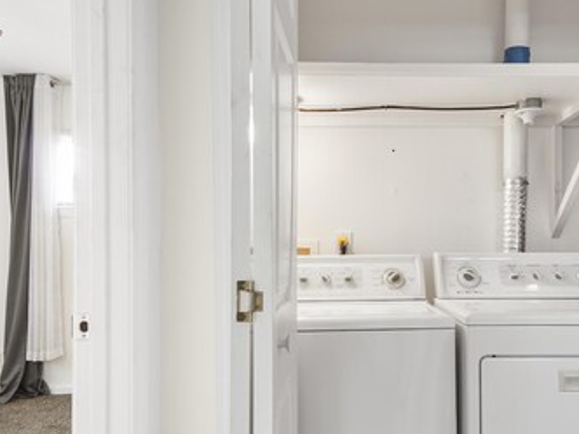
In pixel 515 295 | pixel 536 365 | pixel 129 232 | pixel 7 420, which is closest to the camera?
pixel 129 232

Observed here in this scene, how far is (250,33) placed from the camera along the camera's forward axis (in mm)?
900

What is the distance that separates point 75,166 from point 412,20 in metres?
1.68

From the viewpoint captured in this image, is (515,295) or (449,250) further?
(449,250)

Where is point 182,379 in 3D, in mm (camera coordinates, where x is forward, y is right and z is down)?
(1060, -214, 337)

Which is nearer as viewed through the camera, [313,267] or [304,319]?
[304,319]

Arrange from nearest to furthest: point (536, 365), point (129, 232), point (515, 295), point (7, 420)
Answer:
point (129, 232) → point (536, 365) → point (515, 295) → point (7, 420)

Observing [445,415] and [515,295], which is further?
[515,295]

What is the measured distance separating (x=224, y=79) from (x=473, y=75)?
1095mm

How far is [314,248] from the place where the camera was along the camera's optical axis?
2227 mm

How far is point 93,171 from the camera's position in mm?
1009

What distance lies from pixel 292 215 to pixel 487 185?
1232mm

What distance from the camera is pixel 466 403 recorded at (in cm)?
139

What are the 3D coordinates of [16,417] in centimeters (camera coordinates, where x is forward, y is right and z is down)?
(348, -172, 130)

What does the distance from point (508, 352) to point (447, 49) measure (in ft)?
4.53

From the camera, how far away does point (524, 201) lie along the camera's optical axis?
202 centimetres

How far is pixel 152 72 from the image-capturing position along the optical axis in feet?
3.49

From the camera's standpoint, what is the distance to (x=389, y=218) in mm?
2216

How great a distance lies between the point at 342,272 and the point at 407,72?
0.80 meters

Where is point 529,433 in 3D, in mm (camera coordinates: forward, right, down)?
(1329, 700, 633)

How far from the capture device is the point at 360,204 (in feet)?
7.31

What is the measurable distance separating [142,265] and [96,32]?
448mm

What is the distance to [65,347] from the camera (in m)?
3.99
